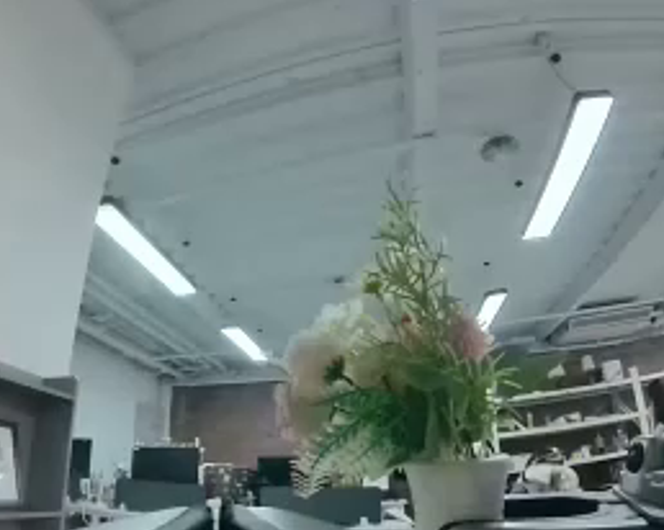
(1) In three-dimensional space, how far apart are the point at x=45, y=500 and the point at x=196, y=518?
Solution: Roughly 1.099 metres.
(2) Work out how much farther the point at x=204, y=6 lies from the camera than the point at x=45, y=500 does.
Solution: Roughly 1.034 metres.
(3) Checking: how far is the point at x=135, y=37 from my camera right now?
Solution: Roughly 1.789 metres.
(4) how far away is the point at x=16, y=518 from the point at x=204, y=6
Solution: Roughly 2.287 metres.
